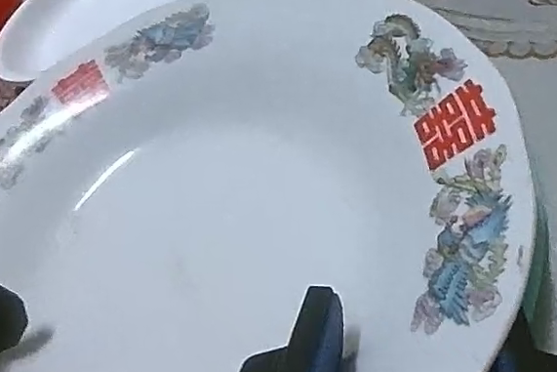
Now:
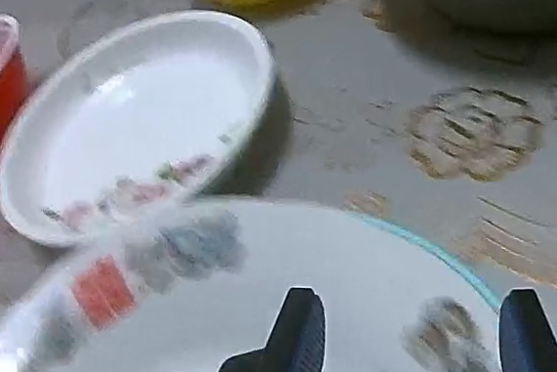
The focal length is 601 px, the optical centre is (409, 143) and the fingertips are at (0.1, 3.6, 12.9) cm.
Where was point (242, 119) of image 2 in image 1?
out of view
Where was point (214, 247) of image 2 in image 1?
[187, 33]
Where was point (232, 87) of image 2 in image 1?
out of view
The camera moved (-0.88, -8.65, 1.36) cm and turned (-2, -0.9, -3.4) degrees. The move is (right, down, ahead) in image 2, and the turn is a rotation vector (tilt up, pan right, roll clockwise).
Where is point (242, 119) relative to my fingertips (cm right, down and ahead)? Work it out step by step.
In image 1: out of view, so can't triangulate
Depth ≈ 27.3 cm
Right of the camera ≈ -7.8 cm
Down from the camera ≈ -1.1 cm
Offset = (right, down, depth) − fingertips = (-7.8, -1.1, 27.3) − (0.1, 3.6, 12.9) = (-7.9, -4.7, 14.4) cm
If I closed now, would that point be between the fingertips? no
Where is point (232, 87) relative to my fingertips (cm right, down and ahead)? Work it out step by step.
In image 1: out of view, so can't triangulate
Depth ≈ 28.9 cm
Right of the camera ≈ -8.8 cm
Down from the camera ≈ -2.8 cm
Offset = (right, down, depth) − fingertips = (-8.8, -2.8, 28.9) − (0.1, 3.6, 12.9) = (-8.9, -6.4, 16.0) cm
If I closed now, would that point be between the fingertips? no
